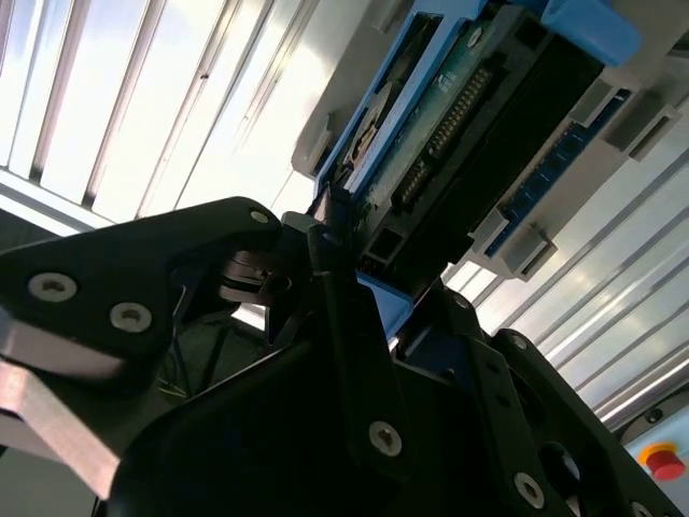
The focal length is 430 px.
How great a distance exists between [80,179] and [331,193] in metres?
0.263

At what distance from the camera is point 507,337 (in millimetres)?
124

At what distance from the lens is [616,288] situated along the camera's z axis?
367 mm

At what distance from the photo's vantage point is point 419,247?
4.69 inches

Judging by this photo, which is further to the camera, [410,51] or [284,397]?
[410,51]

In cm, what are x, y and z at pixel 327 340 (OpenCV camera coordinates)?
(-0.3, 1.7, 8.4)

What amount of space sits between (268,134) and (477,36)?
215 millimetres

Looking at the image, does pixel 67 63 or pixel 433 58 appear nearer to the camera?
pixel 433 58

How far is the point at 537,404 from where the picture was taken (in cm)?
10.7

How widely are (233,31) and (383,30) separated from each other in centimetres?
9.6

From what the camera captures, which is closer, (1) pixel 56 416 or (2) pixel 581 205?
(1) pixel 56 416

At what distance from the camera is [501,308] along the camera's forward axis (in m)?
0.381

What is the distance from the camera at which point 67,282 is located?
2.76 inches

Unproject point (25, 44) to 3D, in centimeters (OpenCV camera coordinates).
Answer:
(-20.7, -13.7, 27.4)

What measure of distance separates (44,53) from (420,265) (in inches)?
11.81

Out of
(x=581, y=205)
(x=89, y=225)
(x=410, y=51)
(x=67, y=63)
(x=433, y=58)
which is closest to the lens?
(x=433, y=58)

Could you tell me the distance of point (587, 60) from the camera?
0.093 meters

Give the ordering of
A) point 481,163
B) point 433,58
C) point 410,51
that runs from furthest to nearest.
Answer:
point 410,51 > point 433,58 > point 481,163

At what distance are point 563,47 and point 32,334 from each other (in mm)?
114

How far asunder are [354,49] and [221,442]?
261 mm

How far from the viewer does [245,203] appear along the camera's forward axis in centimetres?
11.5

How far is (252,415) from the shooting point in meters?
0.069

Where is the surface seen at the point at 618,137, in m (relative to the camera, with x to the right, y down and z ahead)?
(0.185, -0.079, 0.283)
